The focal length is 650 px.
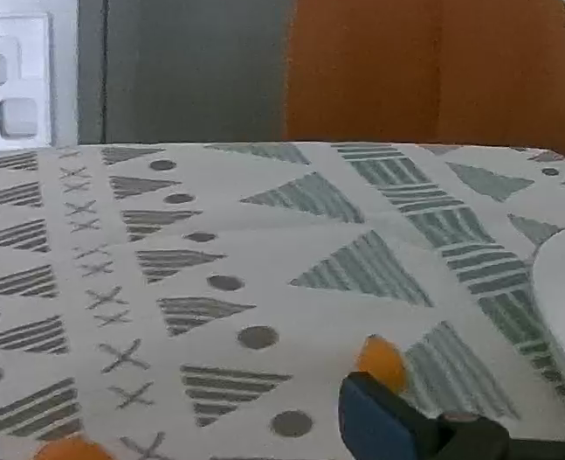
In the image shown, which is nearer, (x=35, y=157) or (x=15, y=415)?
(x=15, y=415)

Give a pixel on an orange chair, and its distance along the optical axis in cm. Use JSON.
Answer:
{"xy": [440, 56], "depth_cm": 80.8}

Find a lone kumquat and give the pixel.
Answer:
[381, 364]

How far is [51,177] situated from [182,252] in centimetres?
12.2

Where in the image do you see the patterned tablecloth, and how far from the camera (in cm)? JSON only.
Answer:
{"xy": [91, 257], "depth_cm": 34.5}

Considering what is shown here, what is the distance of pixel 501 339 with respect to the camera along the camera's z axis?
1.106 ft

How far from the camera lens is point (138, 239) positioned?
1.206 feet

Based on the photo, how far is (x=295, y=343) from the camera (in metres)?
0.306

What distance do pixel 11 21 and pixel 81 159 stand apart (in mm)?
1218

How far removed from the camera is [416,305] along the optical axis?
351 millimetres

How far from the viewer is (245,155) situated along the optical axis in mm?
480

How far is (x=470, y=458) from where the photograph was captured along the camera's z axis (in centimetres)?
9.0

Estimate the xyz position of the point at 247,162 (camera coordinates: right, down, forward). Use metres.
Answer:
(-0.025, -0.049, 0.473)

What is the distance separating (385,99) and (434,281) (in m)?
0.417

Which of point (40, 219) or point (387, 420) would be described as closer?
point (387, 420)

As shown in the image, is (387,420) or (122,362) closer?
(387,420)

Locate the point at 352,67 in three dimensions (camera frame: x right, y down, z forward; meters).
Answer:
(0.081, -0.179, 0.709)

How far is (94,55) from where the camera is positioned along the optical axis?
1570mm

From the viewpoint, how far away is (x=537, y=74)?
32.18 inches

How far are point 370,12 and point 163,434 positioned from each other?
0.593 metres
